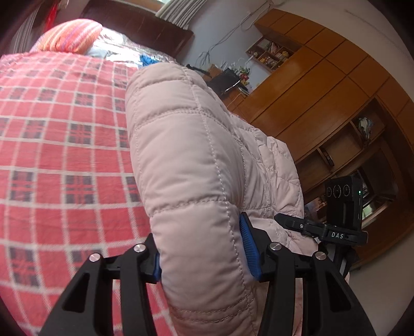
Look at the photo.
Q: Please tell me the depth of the pale pink quilted puffer jacket at pixel x=185, y=154 as seen from the camera. [m] Answer in a sentence.
A: The depth is 0.10m.
Q: Which sits in front relative to the camera, point x=232, y=194 or point x=331, y=98? Tell me briefly.
A: Closer: point x=232, y=194
Q: what is distance of point x=122, y=258 to the camera
[m] Answer in a sentence.
A: I'd say 0.07m.
